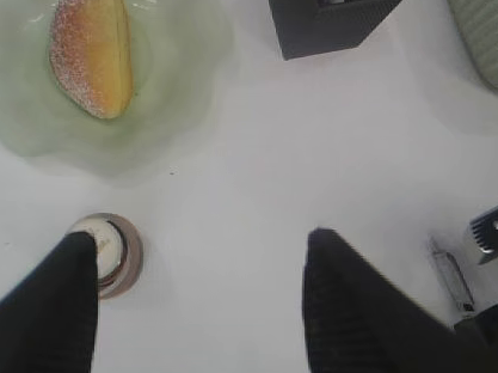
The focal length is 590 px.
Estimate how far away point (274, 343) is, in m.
0.462
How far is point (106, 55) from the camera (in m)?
0.453
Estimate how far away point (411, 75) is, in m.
0.534
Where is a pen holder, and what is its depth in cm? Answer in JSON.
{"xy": [312, 24], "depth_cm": 45.4}
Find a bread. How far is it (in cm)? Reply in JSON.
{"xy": [88, 53], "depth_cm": 44.9}
